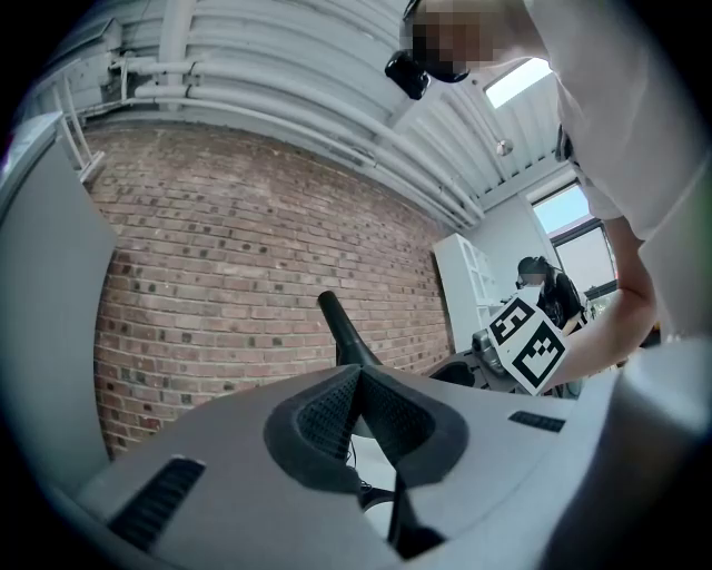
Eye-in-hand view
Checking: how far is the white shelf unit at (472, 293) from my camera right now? Approx. 116.7 cm
